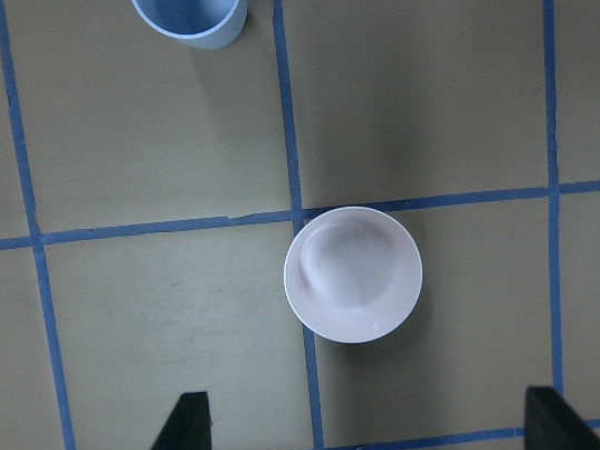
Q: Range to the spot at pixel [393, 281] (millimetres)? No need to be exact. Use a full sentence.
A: The image puts the spot at pixel [393, 281] at a depth of 481 millimeters.
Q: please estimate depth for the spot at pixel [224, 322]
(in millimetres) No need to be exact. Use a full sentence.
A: The spot at pixel [224, 322] lies at roughly 500 millimeters from the camera.
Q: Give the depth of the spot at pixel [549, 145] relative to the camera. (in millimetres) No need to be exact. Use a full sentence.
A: The depth of the spot at pixel [549, 145] is 470 millimeters.
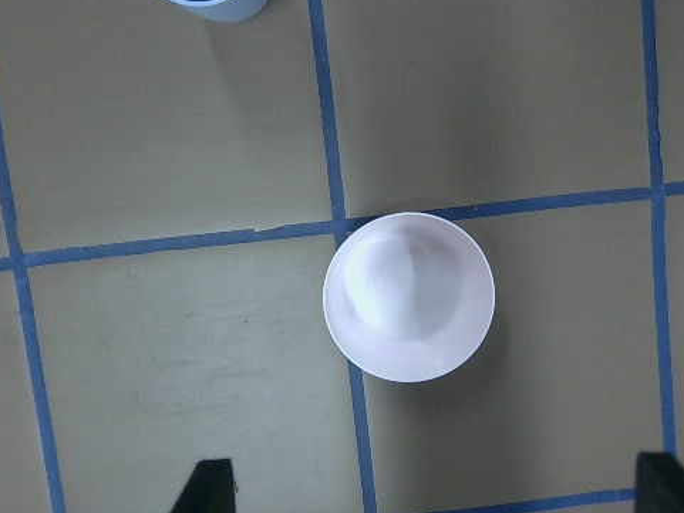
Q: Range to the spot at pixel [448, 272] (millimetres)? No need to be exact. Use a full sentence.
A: The image puts the spot at pixel [448, 272] at a depth of 493 millimeters.
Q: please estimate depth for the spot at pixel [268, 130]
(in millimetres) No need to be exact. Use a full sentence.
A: The spot at pixel [268, 130] lies at roughly 487 millimeters from the camera.
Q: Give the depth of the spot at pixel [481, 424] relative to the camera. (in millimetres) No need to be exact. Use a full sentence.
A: The depth of the spot at pixel [481, 424] is 515 millimeters.
